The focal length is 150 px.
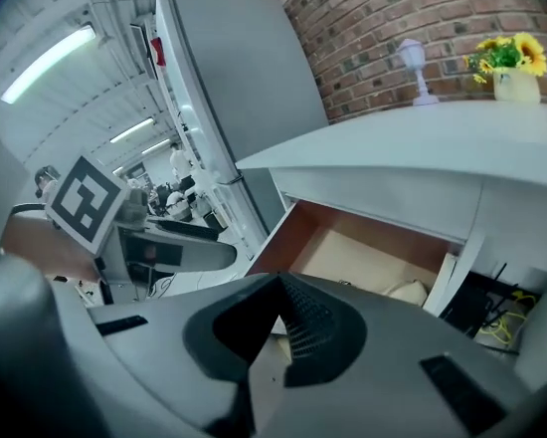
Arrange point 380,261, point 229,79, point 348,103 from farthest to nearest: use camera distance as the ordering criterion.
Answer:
point 348,103 → point 229,79 → point 380,261

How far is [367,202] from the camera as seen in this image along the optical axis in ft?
0.483

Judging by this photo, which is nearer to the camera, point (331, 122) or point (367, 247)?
point (367, 247)

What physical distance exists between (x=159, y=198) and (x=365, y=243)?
634.7 cm

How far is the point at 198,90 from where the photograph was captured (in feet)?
1.084

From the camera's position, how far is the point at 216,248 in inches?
6.13

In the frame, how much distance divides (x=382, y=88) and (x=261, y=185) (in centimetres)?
61.0

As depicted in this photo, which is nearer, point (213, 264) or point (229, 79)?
point (213, 264)

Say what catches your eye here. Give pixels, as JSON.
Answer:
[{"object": "umbrella", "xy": [408, 294]}]

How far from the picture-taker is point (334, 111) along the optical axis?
1.972 feet

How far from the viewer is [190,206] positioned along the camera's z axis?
10.346 ft

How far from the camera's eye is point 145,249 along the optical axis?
127 mm

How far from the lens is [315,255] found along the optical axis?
352mm

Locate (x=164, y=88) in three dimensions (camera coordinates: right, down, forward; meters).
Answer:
(-0.685, -0.775, 0.599)

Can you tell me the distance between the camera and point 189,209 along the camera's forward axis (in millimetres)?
3130

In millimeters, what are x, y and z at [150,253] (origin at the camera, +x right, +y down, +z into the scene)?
(-124, 38, 129)

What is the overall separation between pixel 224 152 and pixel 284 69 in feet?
1.419

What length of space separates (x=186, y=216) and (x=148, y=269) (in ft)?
11.334
